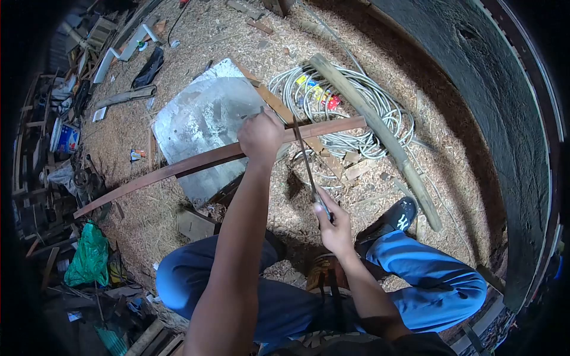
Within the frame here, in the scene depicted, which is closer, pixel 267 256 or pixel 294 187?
pixel 267 256

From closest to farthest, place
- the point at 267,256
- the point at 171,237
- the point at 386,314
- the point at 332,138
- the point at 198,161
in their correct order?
the point at 386,314, the point at 198,161, the point at 267,256, the point at 332,138, the point at 171,237

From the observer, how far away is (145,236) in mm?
712

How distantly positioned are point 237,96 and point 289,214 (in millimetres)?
430

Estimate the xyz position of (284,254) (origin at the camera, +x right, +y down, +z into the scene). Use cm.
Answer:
(-2.8, 27.3, 66.2)

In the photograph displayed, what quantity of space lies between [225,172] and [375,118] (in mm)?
447

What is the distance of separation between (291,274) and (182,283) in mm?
546

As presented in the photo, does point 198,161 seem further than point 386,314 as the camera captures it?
Yes

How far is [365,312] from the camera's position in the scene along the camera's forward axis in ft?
1.027

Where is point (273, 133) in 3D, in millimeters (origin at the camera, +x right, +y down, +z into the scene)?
(-39, -104, 371)

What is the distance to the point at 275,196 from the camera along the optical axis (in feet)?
2.135

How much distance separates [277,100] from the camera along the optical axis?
1.941 feet

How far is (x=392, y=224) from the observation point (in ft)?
1.820

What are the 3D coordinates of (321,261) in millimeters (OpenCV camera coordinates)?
(108, 289, 627)

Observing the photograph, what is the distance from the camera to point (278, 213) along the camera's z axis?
0.660 m

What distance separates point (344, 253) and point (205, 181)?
372 millimetres

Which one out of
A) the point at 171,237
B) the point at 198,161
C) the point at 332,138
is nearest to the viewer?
the point at 198,161

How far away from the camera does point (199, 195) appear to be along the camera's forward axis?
0.435 m

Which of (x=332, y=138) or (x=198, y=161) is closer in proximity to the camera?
(x=198, y=161)

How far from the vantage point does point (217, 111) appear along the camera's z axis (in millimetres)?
422

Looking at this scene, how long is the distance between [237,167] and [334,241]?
0.923 ft

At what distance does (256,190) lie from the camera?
0.311 metres

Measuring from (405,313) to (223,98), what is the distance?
0.728 metres
